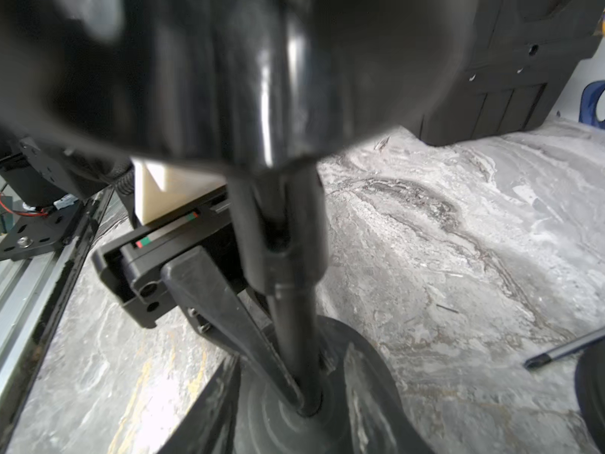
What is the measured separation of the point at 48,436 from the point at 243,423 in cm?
12.8

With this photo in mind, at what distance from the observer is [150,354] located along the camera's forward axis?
0.621ft

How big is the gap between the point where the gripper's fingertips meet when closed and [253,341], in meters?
0.023

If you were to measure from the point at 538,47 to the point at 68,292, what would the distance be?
576 mm

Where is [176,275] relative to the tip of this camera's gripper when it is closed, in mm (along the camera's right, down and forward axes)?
(-52, -29, 12)

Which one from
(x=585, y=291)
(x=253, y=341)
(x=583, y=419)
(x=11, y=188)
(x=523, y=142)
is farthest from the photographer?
(x=523, y=142)

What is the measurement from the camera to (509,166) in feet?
1.098

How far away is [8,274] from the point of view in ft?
0.836

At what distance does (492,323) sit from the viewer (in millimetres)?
191

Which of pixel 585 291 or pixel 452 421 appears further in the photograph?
pixel 585 291

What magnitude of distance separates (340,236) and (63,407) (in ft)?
0.807

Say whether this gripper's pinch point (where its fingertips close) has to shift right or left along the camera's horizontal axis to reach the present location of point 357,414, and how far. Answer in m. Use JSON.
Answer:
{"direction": "right", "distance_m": 0.020}

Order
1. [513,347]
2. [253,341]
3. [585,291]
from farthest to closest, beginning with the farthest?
[585,291], [513,347], [253,341]

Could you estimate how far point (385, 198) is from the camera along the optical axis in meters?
0.304

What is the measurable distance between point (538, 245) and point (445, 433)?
7.39 inches

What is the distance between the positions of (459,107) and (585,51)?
0.497 ft

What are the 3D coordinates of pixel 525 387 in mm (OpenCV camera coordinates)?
(137, 92, 162)

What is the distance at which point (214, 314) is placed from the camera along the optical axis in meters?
0.107

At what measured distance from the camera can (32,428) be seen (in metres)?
0.162

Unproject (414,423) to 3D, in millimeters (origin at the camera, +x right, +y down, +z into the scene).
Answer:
(65, 107, 152)

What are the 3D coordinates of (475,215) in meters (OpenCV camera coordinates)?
(0.182, -0.011, 0.273)

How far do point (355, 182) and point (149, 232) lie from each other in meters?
0.262

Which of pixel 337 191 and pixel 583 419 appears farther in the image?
pixel 337 191

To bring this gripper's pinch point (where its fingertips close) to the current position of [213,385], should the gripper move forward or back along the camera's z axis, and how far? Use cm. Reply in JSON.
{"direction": "back", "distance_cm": 2.2}

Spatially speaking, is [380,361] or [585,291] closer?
[380,361]

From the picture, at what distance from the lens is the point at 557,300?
0.658ft

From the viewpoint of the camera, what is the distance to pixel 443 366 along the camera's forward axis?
172mm
